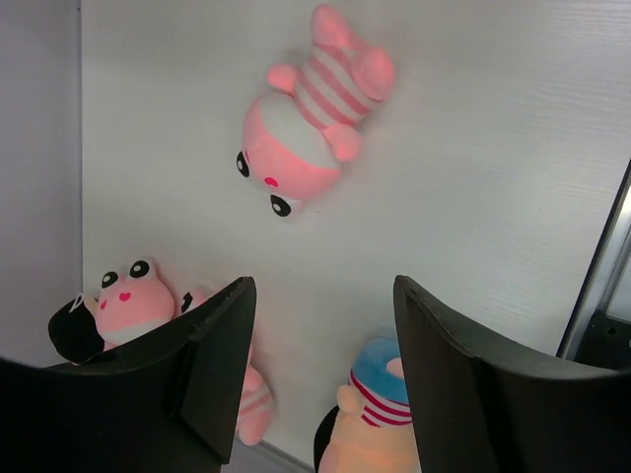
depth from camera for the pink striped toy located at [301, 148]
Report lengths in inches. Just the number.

14.2

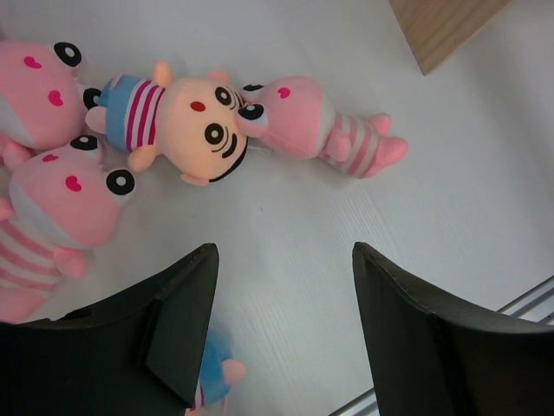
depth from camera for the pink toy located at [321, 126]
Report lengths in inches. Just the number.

14.5

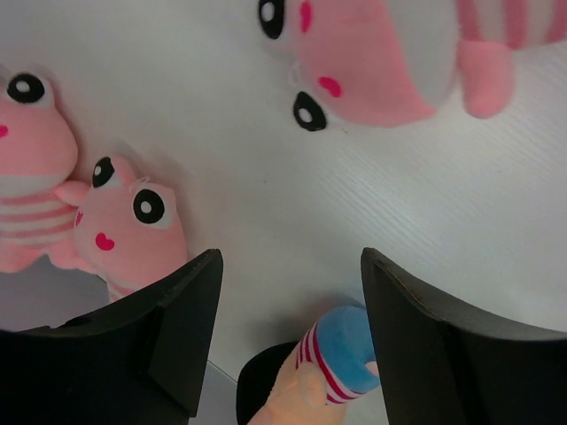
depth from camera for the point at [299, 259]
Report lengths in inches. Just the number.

13.4

